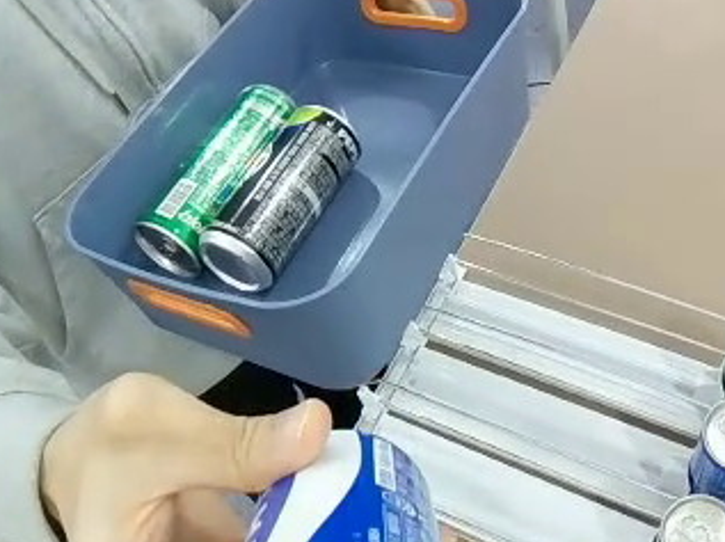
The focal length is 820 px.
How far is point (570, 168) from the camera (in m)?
0.77
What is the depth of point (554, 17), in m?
1.26
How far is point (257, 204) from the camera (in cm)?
47.7
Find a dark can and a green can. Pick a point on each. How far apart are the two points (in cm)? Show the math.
Dark can: at (280, 202), depth ≈ 47.9 cm
Green can: at (168, 236), depth ≈ 47.9 cm
Gap in the image plane ≈ 7.0 cm
Depth gap = 47.9 - 47.9 = 0.0 cm
Distance = sqrt(gap in the image plane^2 + depth gap^2) = sqrt(7.0^2 + 0.0^2) = 7.0 cm
